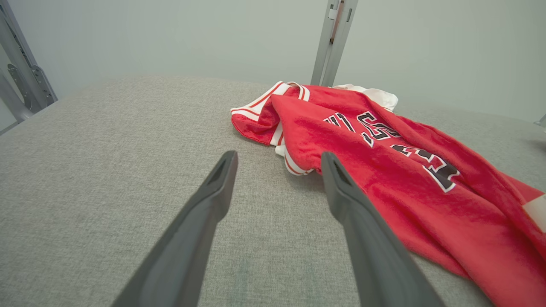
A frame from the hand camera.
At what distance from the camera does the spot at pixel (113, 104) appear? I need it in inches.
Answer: 11.8 inches.
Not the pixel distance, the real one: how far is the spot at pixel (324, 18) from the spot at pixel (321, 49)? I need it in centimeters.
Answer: 8.6 centimeters.
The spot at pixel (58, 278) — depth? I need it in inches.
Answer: 5.2 inches.
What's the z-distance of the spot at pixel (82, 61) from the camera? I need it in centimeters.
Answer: 69.9 centimeters.
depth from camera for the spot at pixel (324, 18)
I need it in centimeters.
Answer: 61.8 centimeters.
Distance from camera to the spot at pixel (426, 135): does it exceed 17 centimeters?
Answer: Yes.
